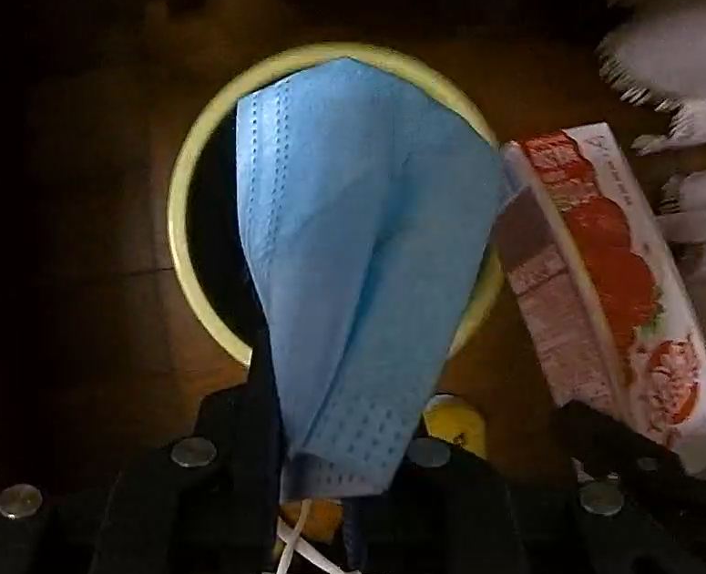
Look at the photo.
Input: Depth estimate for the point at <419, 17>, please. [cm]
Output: 61.0 cm
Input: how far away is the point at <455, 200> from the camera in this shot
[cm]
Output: 9.2 cm
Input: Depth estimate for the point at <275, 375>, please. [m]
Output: 0.084 m
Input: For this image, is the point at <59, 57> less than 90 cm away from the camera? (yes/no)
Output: yes
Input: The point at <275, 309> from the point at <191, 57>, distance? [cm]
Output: 57.9 cm
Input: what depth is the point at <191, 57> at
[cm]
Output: 57.7 cm
